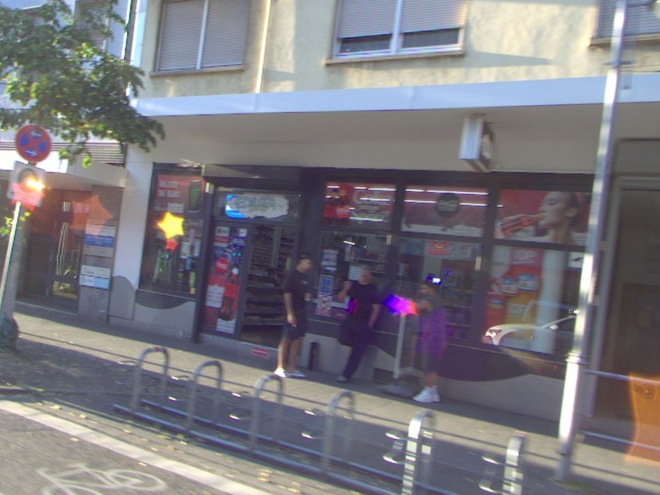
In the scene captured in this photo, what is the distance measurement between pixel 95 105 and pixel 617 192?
673cm

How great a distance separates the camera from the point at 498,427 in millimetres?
7744

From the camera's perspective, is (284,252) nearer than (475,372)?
No

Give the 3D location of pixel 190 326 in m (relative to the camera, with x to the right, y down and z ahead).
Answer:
(-2.65, 1.44, 11.21)

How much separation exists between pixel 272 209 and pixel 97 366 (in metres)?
4.12

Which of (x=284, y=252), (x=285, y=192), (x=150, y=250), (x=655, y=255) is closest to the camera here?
(x=285, y=192)

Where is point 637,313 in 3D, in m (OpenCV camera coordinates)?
(6.39, 1.37, 13.60)

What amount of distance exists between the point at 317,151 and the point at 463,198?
2599 millimetres

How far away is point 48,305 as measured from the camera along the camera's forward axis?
13652 millimetres

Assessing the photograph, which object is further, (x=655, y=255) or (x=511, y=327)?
(x=655, y=255)

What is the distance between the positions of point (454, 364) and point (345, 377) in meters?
1.62

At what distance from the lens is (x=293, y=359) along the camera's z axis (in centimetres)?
923

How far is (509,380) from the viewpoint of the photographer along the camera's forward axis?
8.78m

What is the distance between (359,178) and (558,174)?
2.86 meters

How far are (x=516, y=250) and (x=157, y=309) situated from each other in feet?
21.6

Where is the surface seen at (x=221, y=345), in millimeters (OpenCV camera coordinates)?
(-1985, 1727, 10864)

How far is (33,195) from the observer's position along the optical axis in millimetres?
6598

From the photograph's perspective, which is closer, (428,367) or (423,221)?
(428,367)

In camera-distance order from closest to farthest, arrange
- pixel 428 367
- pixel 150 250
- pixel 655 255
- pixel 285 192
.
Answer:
pixel 428 367
pixel 285 192
pixel 150 250
pixel 655 255

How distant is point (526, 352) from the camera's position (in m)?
8.76

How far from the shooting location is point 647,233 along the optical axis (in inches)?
527

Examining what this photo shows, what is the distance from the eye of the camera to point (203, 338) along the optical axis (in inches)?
436

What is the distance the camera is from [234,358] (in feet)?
33.0
